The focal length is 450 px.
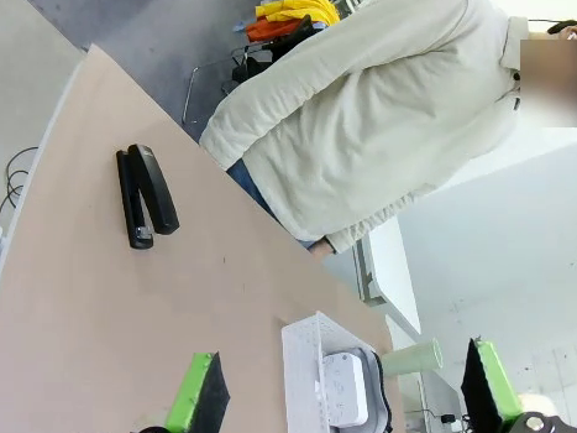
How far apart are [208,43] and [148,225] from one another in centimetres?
254.1

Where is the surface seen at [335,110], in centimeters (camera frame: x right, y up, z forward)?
(8.6, 19.6, 81.4)

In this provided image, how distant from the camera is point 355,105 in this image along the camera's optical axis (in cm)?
81.3

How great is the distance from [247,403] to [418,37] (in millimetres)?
657

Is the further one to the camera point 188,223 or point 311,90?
point 311,90

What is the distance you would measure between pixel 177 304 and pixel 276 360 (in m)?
0.234

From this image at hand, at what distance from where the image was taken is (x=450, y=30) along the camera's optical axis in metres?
0.713

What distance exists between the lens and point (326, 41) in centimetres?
77.1

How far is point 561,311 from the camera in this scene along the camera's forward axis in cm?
270.5

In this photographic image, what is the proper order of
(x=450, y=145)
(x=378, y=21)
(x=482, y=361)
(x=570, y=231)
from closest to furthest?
(x=482, y=361), (x=378, y=21), (x=450, y=145), (x=570, y=231)

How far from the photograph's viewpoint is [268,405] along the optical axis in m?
0.634

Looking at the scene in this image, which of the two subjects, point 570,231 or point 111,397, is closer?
point 111,397

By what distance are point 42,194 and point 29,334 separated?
0.455 ft

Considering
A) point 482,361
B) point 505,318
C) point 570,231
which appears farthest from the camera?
point 505,318

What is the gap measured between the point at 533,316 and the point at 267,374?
282.6 cm

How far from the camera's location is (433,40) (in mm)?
727

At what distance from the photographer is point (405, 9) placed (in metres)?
0.714

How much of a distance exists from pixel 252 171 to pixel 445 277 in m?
2.558

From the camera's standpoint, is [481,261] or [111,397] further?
[481,261]

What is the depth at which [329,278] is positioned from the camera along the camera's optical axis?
3.382 feet

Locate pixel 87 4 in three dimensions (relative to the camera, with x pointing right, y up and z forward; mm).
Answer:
(-949, 986, 1789)

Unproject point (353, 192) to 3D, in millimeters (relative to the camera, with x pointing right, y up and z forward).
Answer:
(133, 49, 902)

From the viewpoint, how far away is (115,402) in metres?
0.396
